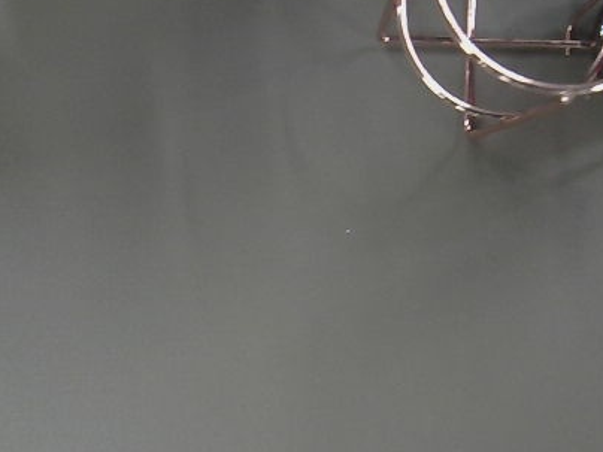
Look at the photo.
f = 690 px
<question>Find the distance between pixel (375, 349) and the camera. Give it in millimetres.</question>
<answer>Its depth is about 341 millimetres.</answer>
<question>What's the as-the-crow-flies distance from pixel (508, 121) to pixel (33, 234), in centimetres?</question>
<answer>~23.7 centimetres</answer>
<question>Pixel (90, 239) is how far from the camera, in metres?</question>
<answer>Somewhere near 0.340 metres.</answer>
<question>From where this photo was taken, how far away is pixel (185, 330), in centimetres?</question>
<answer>Estimated at 34.0 centimetres.</answer>
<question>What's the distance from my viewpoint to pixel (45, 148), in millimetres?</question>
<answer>About 341 millimetres.</answer>
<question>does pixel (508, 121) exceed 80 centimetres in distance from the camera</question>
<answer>no</answer>
